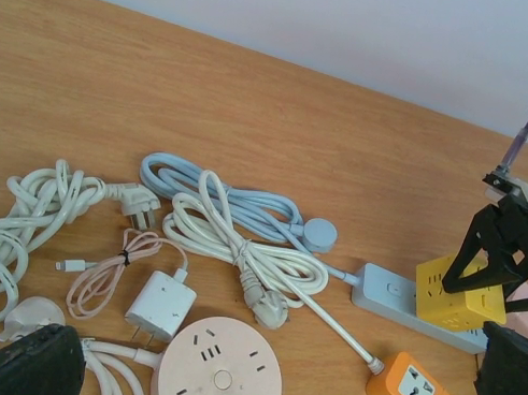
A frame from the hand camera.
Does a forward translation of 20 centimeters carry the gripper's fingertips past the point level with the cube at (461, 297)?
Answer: no
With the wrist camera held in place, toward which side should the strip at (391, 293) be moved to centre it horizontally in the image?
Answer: left
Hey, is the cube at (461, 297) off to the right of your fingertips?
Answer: yes
